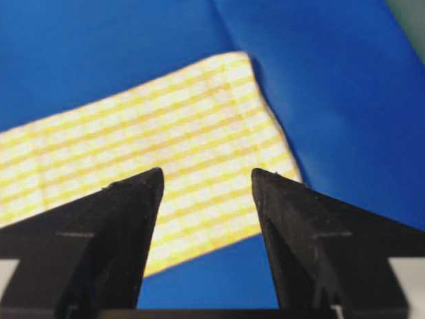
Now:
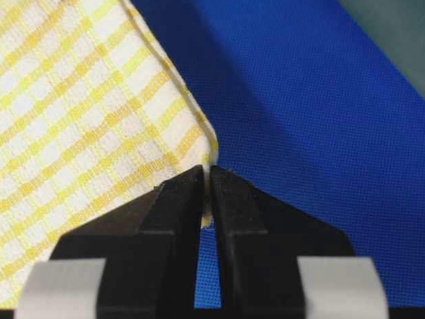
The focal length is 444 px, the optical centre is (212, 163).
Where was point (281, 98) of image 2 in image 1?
[386, 139]
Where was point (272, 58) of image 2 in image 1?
[384, 110]
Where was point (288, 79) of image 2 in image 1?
[393, 127]
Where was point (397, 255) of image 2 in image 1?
out of view
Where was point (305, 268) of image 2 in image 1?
on the gripper
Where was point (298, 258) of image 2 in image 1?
on the gripper
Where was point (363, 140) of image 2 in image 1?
out of view
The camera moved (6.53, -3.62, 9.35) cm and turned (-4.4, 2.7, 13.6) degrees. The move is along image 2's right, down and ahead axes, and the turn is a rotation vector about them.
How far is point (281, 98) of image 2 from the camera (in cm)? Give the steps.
Match in image 1: (386, 139)
Lens distortion: small
With the camera's turn undone = (386, 139) rotated by (4.4, -2.7, -13.6) degrees = (350, 68)
Disparity in x = 350 − 281 = 69 px
Pixels from centre = 350 − 212 = 138 px
Depth = (focal length × move right − pixels from centre × move ahead) ÷ disparity = (444 × 6.53 − 138 × 9.35) ÷ 69 = (2899.32 − 1290.3) ÷ 69 = 1609.02 ÷ 69 = 23.3 cm
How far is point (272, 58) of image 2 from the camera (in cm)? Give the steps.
Match in image 1: (384, 110)
Lens distortion: small
With the camera's turn undone = (384, 110) rotated by (4.4, -2.7, -13.6) degrees = (342, 40)
Disparity in x = 342 − 272 = 70 px
Pixels from centre = 342 − 212 = 130 px
Depth = (focal length × move right − pixels from centre × move ahead) ÷ disparity = (444 × 6.53 − 130 × 9.35) ÷ 70 = (2899.32 − 1215.5) ÷ 70 = 1683.82 ÷ 70 = 24.1 cm
